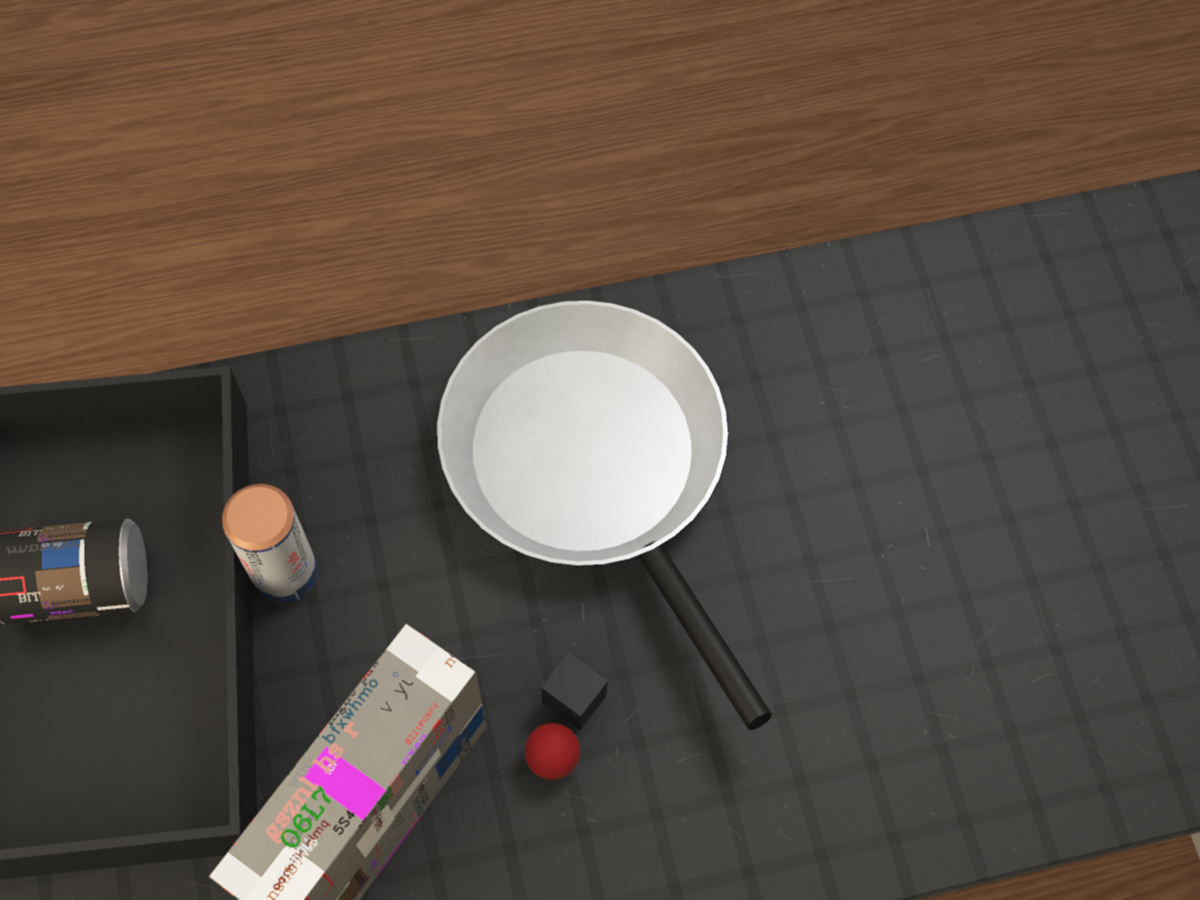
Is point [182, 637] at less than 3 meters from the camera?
Yes

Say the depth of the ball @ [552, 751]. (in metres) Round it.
Roughly 1.2 meters

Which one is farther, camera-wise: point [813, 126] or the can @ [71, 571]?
Point [813, 126]

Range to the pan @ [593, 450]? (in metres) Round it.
Roughly 1.4 meters

